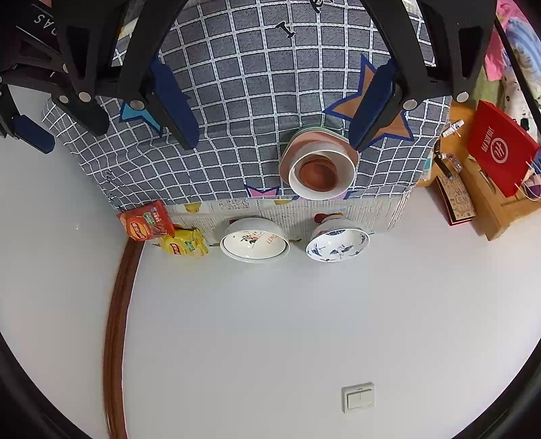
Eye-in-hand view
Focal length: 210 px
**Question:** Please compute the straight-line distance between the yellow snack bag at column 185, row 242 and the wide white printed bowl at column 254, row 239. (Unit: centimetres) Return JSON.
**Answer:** {"estimate_cm": 22}

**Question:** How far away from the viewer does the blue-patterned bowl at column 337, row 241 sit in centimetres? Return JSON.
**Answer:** {"estimate_cm": 62}

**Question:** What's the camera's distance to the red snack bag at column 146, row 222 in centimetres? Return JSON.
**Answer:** {"estimate_cm": 52}

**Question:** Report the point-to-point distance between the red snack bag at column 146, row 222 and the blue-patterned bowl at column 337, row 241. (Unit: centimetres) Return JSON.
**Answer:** {"estimate_cm": 58}

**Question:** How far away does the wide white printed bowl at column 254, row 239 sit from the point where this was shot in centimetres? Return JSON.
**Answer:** {"estimate_cm": 64}

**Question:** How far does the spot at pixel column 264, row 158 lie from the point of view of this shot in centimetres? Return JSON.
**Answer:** {"estimate_cm": 42}

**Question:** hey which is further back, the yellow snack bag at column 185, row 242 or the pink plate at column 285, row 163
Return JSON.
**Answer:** {"estimate": "yellow snack bag"}

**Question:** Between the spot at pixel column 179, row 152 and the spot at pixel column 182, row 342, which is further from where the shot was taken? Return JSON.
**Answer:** {"estimate": "spot at pixel column 182, row 342"}

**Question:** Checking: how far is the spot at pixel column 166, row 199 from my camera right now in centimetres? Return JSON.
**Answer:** {"estimate_cm": 52}

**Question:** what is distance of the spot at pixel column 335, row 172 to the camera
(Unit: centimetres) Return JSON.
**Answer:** {"estimate_cm": 36}

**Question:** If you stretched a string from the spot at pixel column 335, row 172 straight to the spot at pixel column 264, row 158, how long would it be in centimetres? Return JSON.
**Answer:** {"estimate_cm": 15}

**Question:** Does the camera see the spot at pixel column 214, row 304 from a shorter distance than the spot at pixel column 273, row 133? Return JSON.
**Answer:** {"estimate": false}

